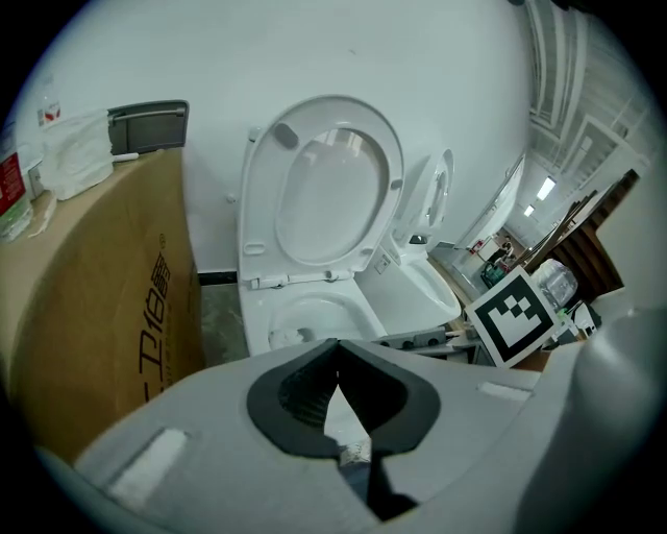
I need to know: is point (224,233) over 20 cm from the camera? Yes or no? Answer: yes
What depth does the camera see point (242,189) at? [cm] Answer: 20.1 cm
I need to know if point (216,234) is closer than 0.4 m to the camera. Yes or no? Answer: no
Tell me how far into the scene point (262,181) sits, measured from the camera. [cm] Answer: 20.7 cm
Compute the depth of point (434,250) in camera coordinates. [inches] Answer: 71.0 in
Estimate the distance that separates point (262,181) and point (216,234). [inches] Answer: 18.4 in
